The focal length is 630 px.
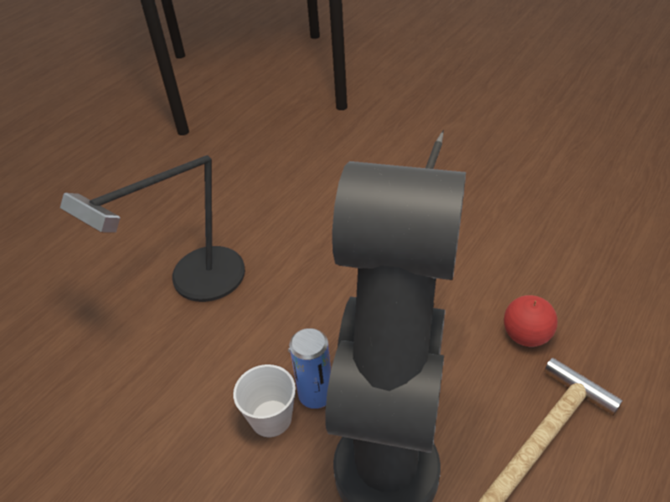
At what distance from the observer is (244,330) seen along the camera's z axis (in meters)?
1.051

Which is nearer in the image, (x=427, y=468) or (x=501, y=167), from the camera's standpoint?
(x=427, y=468)

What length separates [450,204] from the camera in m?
0.579

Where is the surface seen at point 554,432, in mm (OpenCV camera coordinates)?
(304, 250, 868)

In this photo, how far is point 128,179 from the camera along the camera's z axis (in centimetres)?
136.1

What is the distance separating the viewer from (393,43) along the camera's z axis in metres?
1.722

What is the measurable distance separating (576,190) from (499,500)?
0.684 m

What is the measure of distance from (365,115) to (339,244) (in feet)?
3.063

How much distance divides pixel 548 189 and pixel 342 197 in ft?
2.577

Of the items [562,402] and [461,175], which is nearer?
[461,175]

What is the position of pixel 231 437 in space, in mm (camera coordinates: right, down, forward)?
(-150, 272, 912)

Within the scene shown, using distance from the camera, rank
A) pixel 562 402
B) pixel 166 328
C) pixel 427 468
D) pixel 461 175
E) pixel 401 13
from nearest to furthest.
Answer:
pixel 461 175
pixel 427 468
pixel 562 402
pixel 166 328
pixel 401 13

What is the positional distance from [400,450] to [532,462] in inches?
8.68

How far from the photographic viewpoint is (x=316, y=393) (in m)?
0.905

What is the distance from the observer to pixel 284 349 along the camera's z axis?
1.018 m

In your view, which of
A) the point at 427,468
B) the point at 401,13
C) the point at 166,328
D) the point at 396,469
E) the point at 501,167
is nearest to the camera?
the point at 396,469

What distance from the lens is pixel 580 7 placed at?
5.936 ft

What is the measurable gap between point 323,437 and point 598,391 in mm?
400

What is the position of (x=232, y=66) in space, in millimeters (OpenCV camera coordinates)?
(-275, -495, 1685)

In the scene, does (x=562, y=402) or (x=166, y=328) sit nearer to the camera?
(x=562, y=402)

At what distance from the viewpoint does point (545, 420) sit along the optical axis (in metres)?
0.879

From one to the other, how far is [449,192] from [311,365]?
0.369 m

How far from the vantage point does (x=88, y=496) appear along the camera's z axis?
86.2 cm
